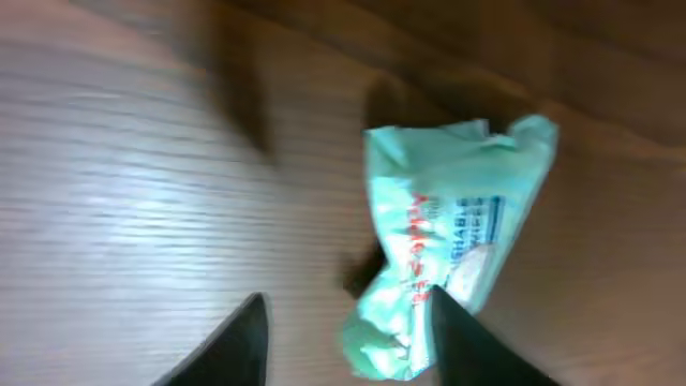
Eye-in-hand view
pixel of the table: (x=130, y=161)
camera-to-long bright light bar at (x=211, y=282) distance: not in view
